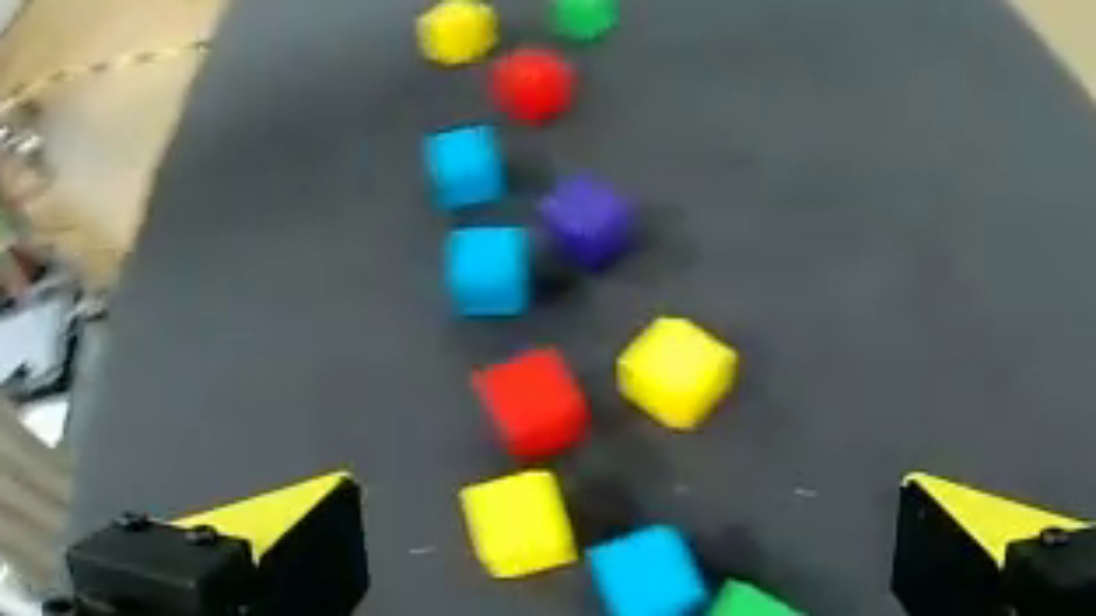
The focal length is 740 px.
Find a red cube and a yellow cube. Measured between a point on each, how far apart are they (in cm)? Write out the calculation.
Red cube: at (537, 407), depth ≈ 28.8 cm
Yellow cube: at (677, 372), depth ≈ 30.1 cm
Difference across the image ≈ 5.8 cm
Depth difference = 30.1 - 28.8 = 1.3 cm
Distance = sqrt(difference across the image^2 + depth difference^2) = sqrt(5.8^2 + 1.3^2) = 5.9 cm
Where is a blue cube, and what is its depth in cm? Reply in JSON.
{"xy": [646, 568], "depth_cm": 24.5}
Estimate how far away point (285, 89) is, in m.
0.471
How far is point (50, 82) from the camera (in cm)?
174.7
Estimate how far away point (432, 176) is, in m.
0.415
